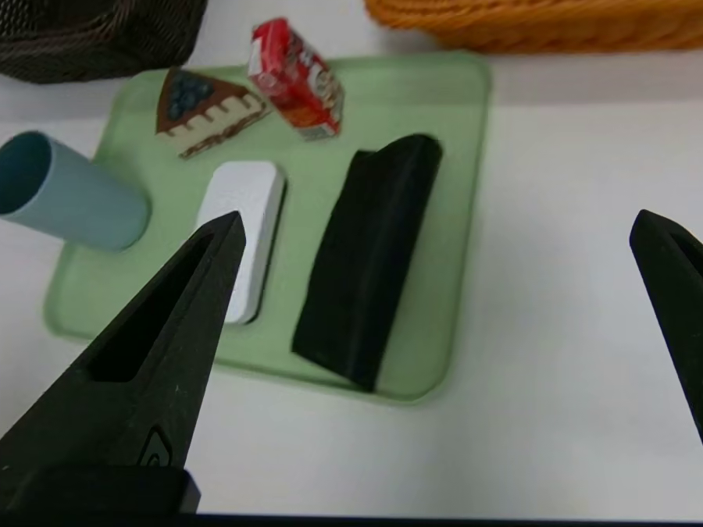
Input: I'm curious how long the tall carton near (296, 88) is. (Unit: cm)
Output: 9.8 cm, roughly.
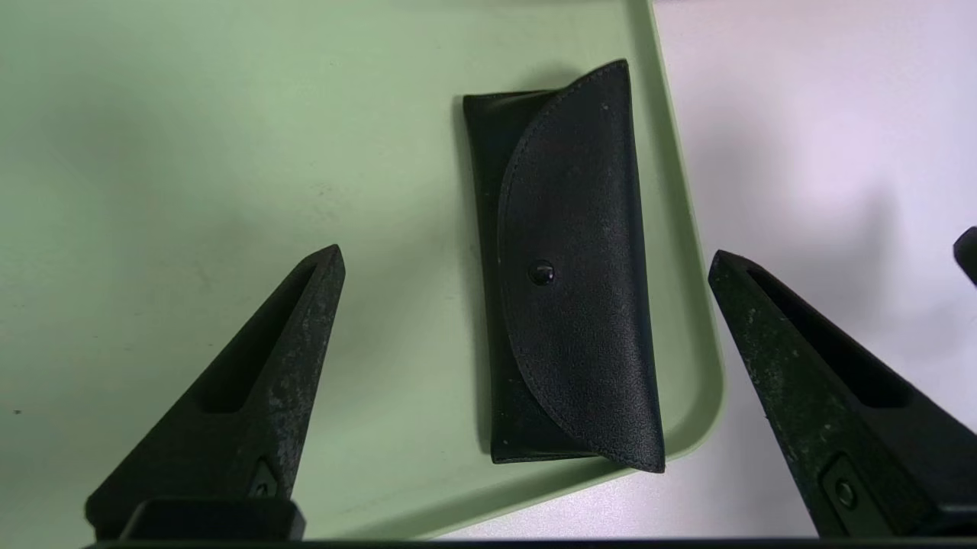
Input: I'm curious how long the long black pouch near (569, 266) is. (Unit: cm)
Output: 15.4 cm, roughly.
